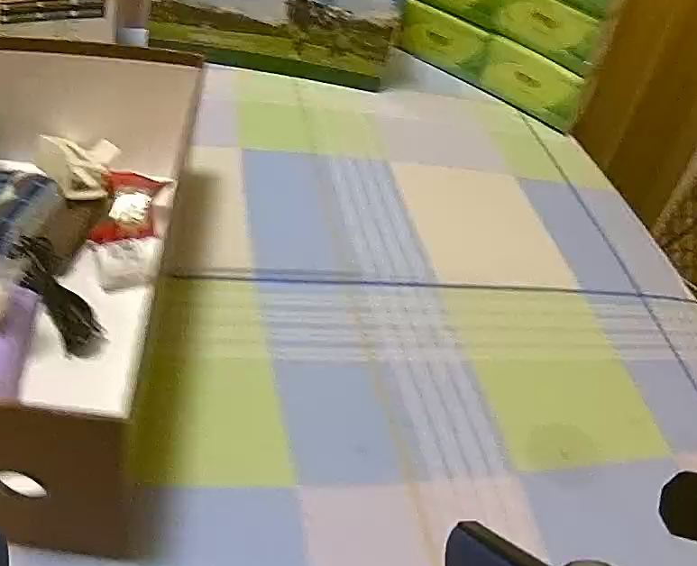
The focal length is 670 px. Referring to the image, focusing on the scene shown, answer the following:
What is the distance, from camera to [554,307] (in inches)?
21.58

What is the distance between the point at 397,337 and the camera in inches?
18.56

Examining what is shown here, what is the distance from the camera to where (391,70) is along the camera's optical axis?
2.707ft

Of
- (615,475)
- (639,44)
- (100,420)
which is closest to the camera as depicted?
(100,420)

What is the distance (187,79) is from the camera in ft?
1.57

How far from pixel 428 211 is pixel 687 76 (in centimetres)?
74.0

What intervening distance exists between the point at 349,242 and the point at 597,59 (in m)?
0.46

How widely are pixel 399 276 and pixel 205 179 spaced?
18.0 cm

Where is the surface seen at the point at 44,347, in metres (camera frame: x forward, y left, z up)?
(0.380, 0.184, -0.037)

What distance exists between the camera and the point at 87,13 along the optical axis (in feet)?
1.98

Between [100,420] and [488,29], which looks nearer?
[100,420]

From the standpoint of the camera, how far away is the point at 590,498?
15.95 inches

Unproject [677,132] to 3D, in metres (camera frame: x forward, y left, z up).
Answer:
(1.107, -0.607, 0.285)

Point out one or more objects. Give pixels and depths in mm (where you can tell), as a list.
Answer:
- desk [426, 351]: 469 mm
- white clip [74, 165]: 445 mm
- black cable [64, 314]

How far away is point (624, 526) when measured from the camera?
0.40 metres

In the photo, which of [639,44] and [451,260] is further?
[639,44]

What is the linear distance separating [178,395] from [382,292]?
183 mm

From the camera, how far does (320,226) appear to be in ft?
1.78
